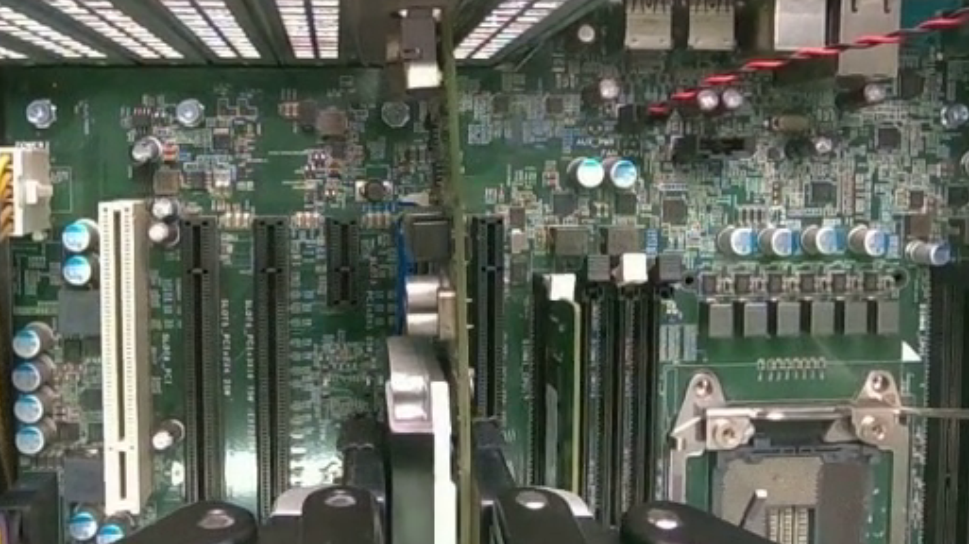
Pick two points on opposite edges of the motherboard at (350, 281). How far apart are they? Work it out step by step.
Physical size ≈ 28.3 cm
Endpoints: (13, 265), (956, 310)
Size in the image = √((956 − 13)² + (310 − 265)²) = 944 px
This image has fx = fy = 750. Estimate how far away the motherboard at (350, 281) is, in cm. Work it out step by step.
Depth = focal length × physical size ÷ size in the image = 750 × 28.3 ÷ 944 = 22.5 cm
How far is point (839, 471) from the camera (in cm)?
22.6
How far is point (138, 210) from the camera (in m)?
0.202
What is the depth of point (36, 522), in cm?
19.9
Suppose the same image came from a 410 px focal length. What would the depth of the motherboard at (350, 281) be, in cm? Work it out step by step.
Depth = focal length × physical size ÷ size in the image = 410 × 28.3 ÷ 944 = 12.3 cm
